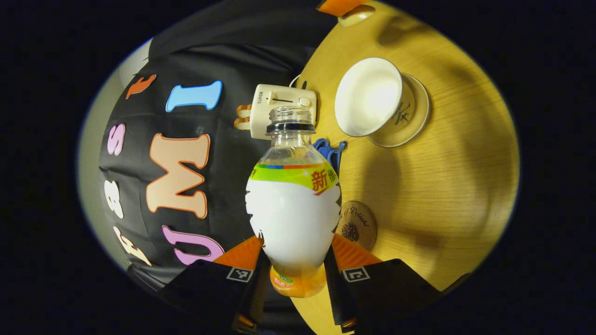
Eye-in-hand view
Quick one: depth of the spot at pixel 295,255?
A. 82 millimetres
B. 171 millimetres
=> A
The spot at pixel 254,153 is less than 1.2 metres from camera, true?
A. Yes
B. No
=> A
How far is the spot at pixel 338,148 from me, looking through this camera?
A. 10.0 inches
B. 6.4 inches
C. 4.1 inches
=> A
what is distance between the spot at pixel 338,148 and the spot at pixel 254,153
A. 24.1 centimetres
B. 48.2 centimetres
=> B
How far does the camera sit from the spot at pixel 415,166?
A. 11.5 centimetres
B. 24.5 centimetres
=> A
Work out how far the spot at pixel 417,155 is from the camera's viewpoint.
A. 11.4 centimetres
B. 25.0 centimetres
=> A
